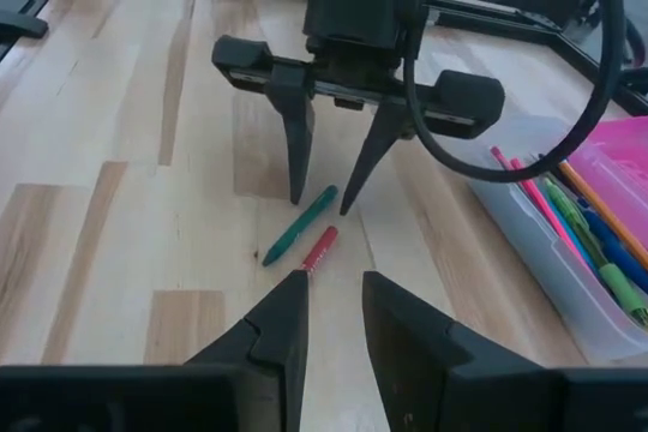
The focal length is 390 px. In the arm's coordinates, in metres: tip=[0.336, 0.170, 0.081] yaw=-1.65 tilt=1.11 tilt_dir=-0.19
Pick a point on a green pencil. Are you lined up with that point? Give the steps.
Green pencil: at (319, 204)
Where the gripper would land if it went straight down: (274, 400)
Offset right in the image ≈ 0.025 m
Offset up in the image ≈ 0.130 m
Image right, in the arm's axes = (cos(yaw), sin(yaw)) = (cos(-1.65), sin(-1.65)) = (-0.079, -0.997)
Image up, in the arm's axes = (-sin(yaw), cos(yaw)) = (0.997, -0.079)
Move = offset right × image right + offset up × image up = 0.025 × (-0.079, -0.997) + 0.130 × (0.997, -0.079) = (0.128, -0.035) m
New position = tip + move = (0.336, 0.170) + (0.128, -0.035) = (0.464, 0.135) m
Distance to move = √(0.128² + (-0.035)²) = 0.133 m
Lined up (within 0.02 m)? 0.133 ≥ 0.02, so no
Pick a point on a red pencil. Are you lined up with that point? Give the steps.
Red pencil: at (328, 238)
Where the gripper would land if it went straight down: (274, 400)
Offset right in the image ≈ 0.029 m
Offset up in the image ≈ 0.100 m
Image right, in the arm's axes = (cos(yaw), sin(yaw)) = (cos(-1.65), sin(-1.65)) = (-0.079, -0.997)
Image up, in the arm's axes = (-sin(yaw), cos(yaw)) = (0.997, -0.079)
Move = offset right × image right + offset up × image up = 0.029 × (-0.079, -0.997) + 0.100 × (0.997, -0.079) = (0.097, -0.037) m
New position = tip + move = (0.336, 0.170) + (0.097, -0.037) = (0.433, 0.133) m
Distance to move = √(0.097² + (-0.037)²) = 0.104 m
Lined up (within 0.02 m)? 0.104 ≥ 0.02, so no
